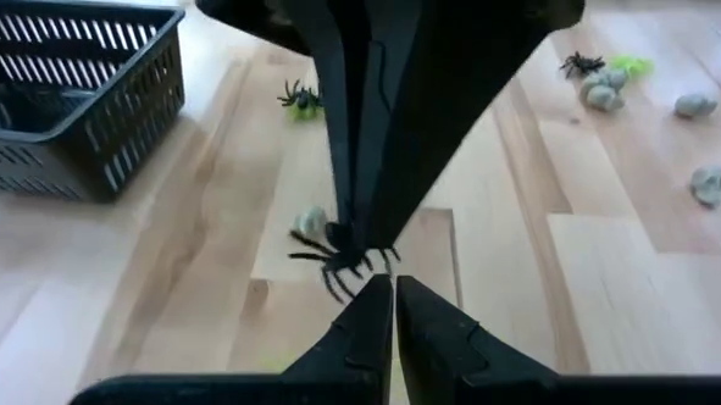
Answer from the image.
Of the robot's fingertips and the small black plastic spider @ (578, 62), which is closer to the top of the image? The small black plastic spider @ (578, 62).
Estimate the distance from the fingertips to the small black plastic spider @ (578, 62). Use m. 0.245 m.
